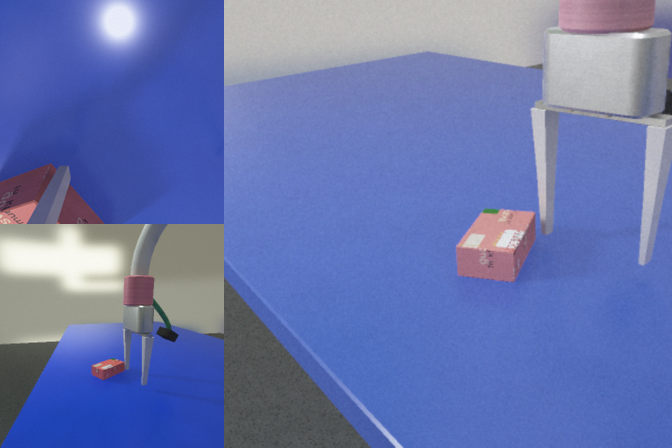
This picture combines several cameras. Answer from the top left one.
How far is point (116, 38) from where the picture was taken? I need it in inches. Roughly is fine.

In this image, the depth of point (116, 38) is roughly 4 inches.

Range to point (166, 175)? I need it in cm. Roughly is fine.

From where the picture was taken, point (166, 175) is about 14 centimetres away.

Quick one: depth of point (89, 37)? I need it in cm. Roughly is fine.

The estimated depth of point (89, 37) from the camera is 10 centimetres.

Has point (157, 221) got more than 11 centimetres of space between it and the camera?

yes

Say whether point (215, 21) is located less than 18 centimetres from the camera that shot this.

yes

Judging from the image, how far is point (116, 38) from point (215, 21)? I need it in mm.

The straight-line distance between point (116, 38) and point (215, 21) is 43 millimetres.

